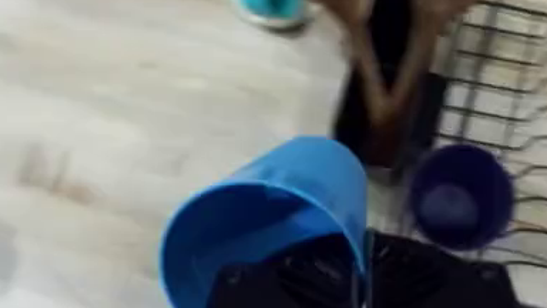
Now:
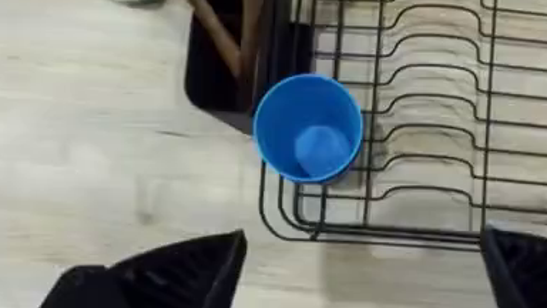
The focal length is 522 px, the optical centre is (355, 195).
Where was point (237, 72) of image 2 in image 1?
[378, 118]
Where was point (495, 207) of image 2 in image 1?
out of view
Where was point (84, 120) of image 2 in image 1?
[206, 138]
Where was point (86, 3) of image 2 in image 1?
[226, 22]
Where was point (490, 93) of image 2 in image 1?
out of view
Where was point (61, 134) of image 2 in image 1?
[181, 148]
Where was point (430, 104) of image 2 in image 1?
out of view
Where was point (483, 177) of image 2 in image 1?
out of view
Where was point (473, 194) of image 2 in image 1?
out of view
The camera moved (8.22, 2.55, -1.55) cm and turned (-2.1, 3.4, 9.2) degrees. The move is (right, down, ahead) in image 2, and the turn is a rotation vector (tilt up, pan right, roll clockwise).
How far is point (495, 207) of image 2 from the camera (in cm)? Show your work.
In image 1: out of view, so can't triangulate
Depth ≈ 50.0 cm
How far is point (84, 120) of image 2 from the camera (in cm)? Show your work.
In image 1: (206, 138)
Lens distortion: small
Without the rotation = (206, 138) rotated by (2.1, -3.4, -9.2) degrees = (162, 145)
Disparity in x = 162 − 84 = 78 px
Pixels from centre = 162 − 355 = -193 px
Depth = (focal length × move right − pixels from centre × move ahead) / disparity = (522 × 8.22 − (-193) × (-1.55)) / 78 = (4290.84 − 299.15) / 78 = 3991.69 / 78 = 51.2 cm
